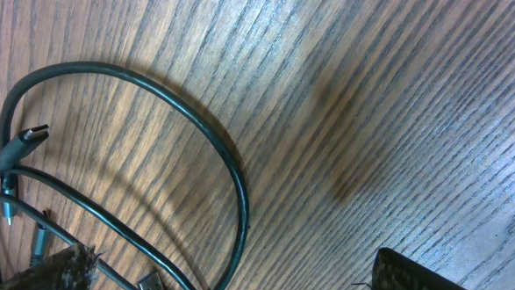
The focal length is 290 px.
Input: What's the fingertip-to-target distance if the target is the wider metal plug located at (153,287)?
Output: 3.7 in
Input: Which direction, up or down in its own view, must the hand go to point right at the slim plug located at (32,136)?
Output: up
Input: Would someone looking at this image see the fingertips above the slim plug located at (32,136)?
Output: no
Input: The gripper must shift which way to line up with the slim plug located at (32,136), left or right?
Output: left
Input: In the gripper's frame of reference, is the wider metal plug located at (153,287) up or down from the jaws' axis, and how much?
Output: 2.6 in down
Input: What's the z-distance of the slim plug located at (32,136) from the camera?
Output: 5.1 in
